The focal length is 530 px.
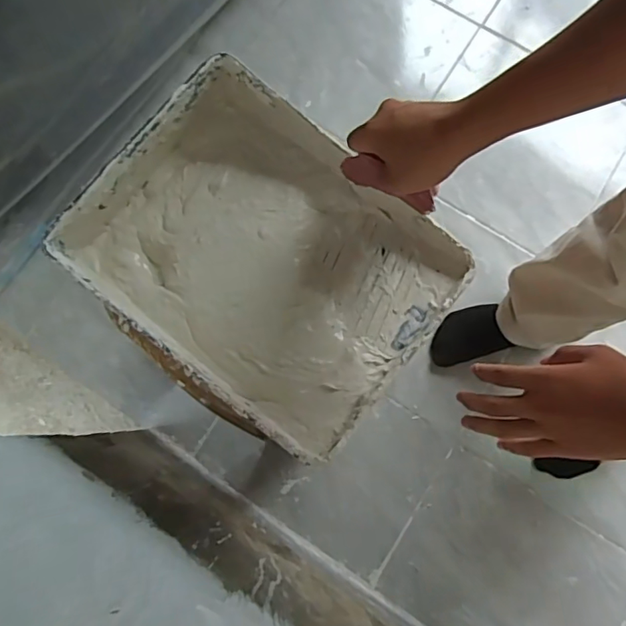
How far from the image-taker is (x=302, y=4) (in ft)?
3.71

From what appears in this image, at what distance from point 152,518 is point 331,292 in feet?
1.04

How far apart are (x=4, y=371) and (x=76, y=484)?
0.60 meters

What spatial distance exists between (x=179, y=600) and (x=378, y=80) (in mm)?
1017

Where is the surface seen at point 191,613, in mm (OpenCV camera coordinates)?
(-102, 252, 444)

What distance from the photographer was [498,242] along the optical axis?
103.5 cm

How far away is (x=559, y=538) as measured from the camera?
3.028 feet

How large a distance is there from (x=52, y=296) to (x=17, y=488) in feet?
2.09

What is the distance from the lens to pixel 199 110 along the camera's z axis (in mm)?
589

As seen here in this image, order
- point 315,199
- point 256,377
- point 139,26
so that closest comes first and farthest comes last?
point 256,377 → point 315,199 → point 139,26

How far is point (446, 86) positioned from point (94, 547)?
3.486 ft

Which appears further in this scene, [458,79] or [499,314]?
[458,79]

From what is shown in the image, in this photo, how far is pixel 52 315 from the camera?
1.01 metres

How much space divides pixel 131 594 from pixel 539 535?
76.2 centimetres

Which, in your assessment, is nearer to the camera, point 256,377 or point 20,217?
point 256,377

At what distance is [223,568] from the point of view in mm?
592

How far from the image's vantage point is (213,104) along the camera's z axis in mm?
589

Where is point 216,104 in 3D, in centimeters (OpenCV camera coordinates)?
(-10.8, -23.2, 58.9)

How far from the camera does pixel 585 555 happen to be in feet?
3.02

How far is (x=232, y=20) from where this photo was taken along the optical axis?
43.29 inches

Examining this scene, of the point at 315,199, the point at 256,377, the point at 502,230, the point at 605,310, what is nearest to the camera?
the point at 256,377

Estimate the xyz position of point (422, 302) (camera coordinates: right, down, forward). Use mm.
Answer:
(116, -11, 559)

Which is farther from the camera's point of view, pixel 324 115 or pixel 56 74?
pixel 324 115
